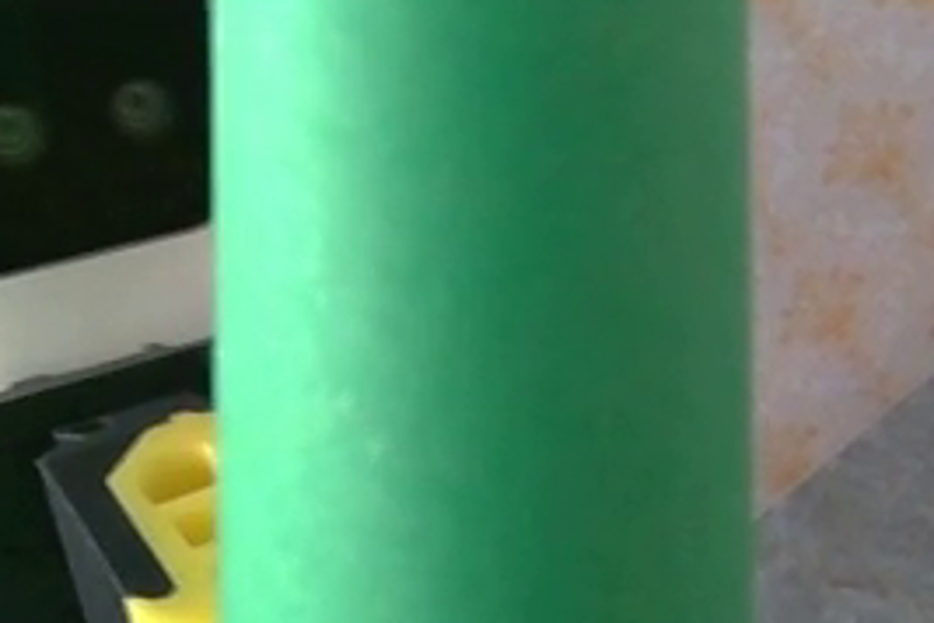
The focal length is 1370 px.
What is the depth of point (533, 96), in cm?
4.8
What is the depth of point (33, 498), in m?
0.20
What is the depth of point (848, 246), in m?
0.76
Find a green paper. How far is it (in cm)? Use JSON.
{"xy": [484, 519], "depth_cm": 4.7}
